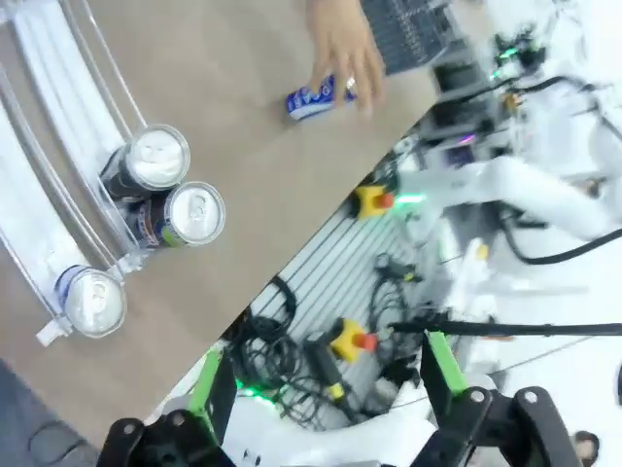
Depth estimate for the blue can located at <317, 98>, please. 50.0 cm.
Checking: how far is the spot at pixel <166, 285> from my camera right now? 41.6 cm.
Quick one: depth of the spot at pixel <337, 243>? 85.4 cm.
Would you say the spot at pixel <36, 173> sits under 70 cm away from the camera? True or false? True.
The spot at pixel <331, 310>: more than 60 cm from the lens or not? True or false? True.
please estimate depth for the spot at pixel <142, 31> 38.1 cm.
